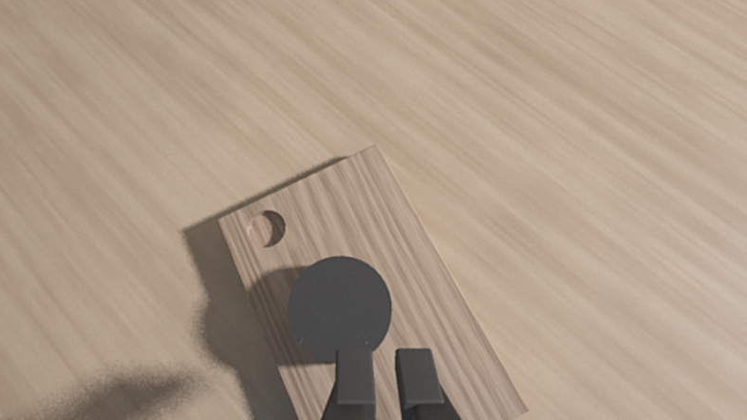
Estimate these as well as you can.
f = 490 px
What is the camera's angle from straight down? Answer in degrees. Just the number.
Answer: 18
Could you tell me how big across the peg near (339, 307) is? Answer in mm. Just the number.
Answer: 36
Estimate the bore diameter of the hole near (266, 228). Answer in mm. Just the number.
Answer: 15
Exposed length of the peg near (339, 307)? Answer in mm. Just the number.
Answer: 13
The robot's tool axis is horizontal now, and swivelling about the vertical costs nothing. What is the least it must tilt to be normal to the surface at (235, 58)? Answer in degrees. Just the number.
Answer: 90
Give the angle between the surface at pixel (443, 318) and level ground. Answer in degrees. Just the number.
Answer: 0
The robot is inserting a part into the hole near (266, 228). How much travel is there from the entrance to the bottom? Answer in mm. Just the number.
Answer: 4
